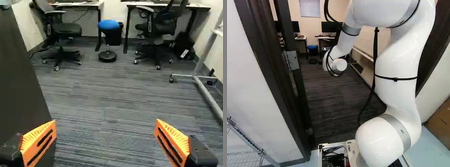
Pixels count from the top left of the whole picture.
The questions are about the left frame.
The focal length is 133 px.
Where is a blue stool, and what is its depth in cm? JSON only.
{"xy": [108, 24], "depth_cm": 181.6}
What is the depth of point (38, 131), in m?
0.152
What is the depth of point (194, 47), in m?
2.280
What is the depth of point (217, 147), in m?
1.060
